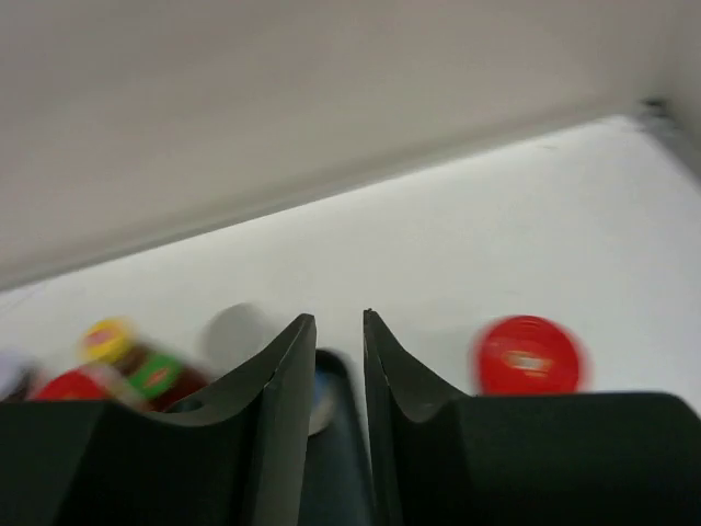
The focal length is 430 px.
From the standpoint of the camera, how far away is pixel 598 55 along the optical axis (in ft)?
1.633

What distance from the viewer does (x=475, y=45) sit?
0.480 m

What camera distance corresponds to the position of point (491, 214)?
1.688ft

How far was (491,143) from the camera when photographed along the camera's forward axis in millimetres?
585

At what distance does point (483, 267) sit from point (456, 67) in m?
0.237

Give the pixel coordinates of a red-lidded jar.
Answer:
(528, 354)

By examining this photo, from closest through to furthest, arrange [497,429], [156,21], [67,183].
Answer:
[497,429] < [156,21] < [67,183]

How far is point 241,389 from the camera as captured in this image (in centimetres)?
8.3

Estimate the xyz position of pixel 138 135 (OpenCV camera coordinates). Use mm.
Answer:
(-271, -167, 542)

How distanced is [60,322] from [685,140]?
0.839 m

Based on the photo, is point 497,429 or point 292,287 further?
point 292,287

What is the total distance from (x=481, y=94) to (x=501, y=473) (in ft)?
1.849

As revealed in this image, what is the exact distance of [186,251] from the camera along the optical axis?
61.2 centimetres

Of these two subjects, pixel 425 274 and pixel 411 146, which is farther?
pixel 411 146

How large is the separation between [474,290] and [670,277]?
185mm

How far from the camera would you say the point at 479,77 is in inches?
20.14

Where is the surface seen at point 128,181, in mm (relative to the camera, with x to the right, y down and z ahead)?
(-314, -120, 600)

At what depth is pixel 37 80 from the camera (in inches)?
18.82
